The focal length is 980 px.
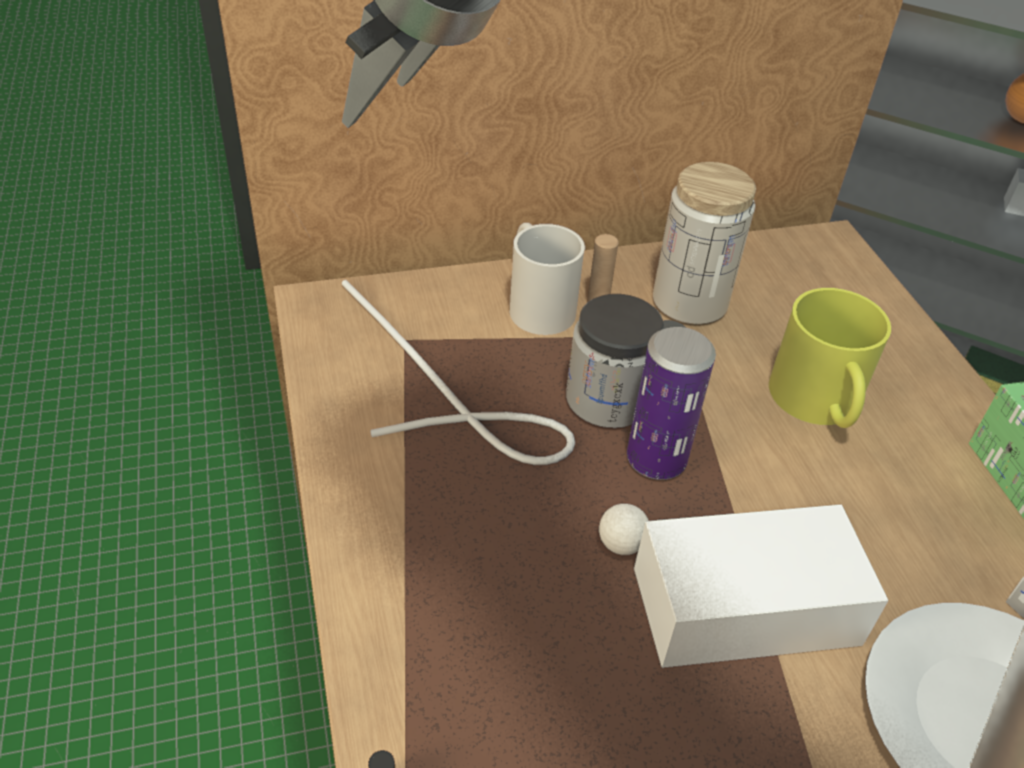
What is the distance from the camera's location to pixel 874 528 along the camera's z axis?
0.813 m

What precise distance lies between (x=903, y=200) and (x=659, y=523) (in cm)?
111.1

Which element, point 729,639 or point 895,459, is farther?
point 895,459

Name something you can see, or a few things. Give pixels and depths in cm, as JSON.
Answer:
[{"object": "mug", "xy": [545, 285], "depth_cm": 92.5}]

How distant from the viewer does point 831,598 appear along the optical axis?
686 mm

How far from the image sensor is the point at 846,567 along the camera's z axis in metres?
0.706

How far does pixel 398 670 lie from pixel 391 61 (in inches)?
16.92

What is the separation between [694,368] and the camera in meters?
0.747

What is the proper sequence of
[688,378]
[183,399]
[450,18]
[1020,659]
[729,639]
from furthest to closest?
[183,399] > [688,378] > [729,639] > [450,18] > [1020,659]

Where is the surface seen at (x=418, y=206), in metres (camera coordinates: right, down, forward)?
(-0.099, -0.188, 1.033)

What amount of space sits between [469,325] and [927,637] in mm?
495

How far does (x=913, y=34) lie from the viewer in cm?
158.8

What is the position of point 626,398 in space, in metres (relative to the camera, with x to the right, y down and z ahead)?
(0.100, 0.013, 0.848)

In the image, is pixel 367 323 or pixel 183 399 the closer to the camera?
pixel 367 323

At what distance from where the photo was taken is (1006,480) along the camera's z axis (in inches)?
33.20

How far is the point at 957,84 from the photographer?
61.47 inches

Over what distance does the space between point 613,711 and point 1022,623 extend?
0.321 m

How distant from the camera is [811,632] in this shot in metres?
0.705
